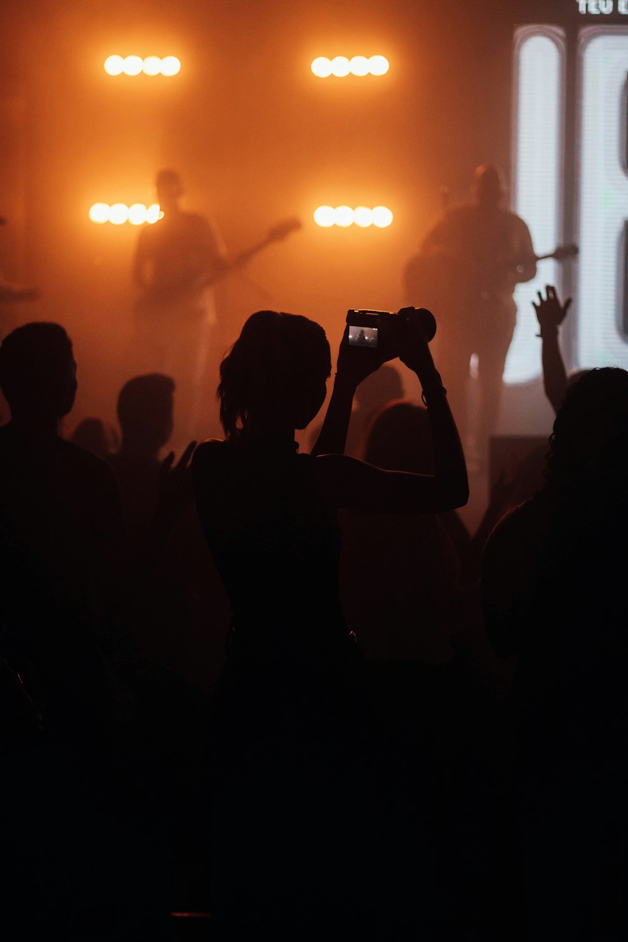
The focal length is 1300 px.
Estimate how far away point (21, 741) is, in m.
3.040
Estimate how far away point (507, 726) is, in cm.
303.7
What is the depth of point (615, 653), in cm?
297.1
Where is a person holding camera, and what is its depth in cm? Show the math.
Pixel: (301, 625)
Edges: (282, 936), (314, 324)
Size in the image = √((314 - 282)² + (936 - 324)²) = 613 px
Actual size ≈ 139.8 cm
Depth = focal length × actual size / size in the image = 1300 × 139.8 / 613 = 296.5 cm
